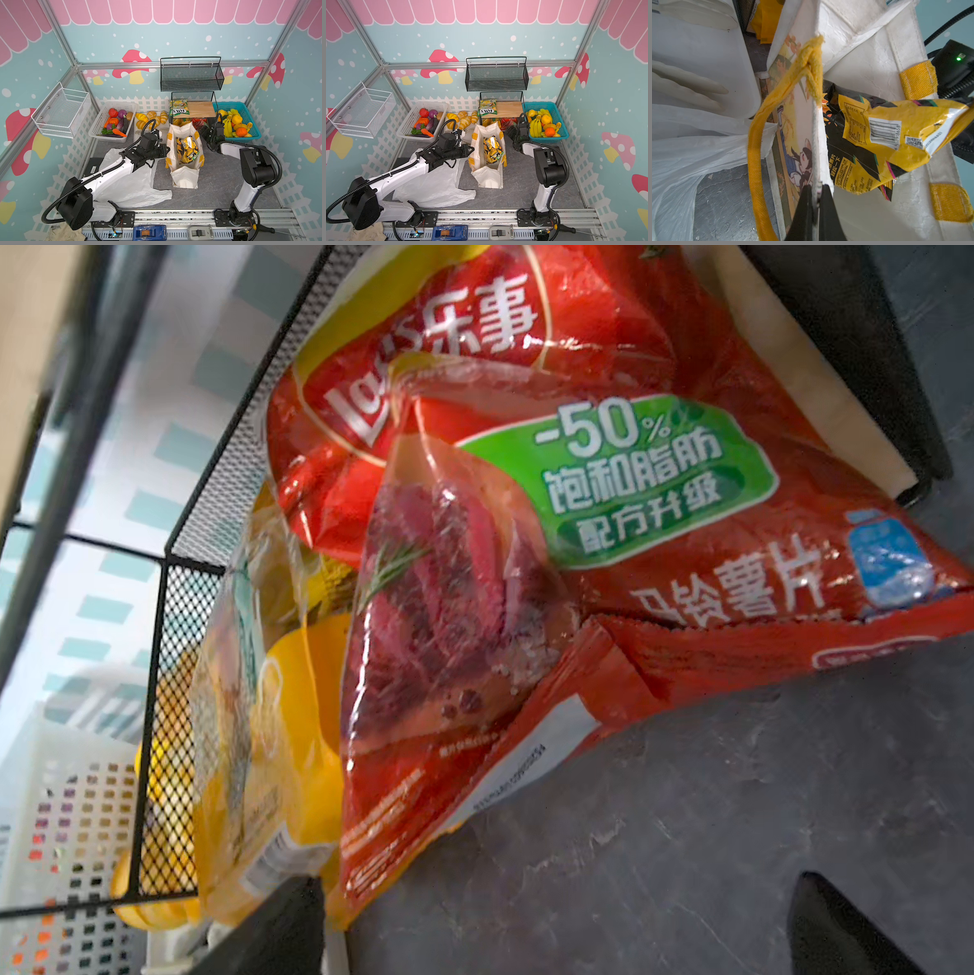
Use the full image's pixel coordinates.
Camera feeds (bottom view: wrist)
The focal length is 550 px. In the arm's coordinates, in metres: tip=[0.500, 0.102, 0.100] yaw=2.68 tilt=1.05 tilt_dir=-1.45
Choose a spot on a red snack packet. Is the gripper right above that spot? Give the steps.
Red snack packet: pixel (593, 511)
Spot straight below the gripper: (763, 871)
Offset right in the picture ≈ 0.009 m, after correcting for the viewing angle (in raw pixels, the point is left of the landing spot)
Offset up in the picture ≈ 0.070 m
Picture right, in the arm's axes = (cos(yaw), sin(yaw)) = (cos(2.68), sin(2.68)) = (-0.895, 0.445)
Picture up, in the arm's axes = (-sin(yaw), cos(yaw)) = (-0.445, -0.895)
Move = offset right × picture right + offset up × picture up = 0.009 × (-0.895, 0.445) + 0.070 × (-0.445, -0.895) = (-0.039, -0.059) m
Goal = tip + move = (0.500, 0.102) + (-0.039, -0.059) = (0.461, 0.043) m
Length of the move = √((-0.039)² + (-0.059)²) = 0.071 m
Lined up (within 0.02 m)? 0.071 ≥ 0.02, so no
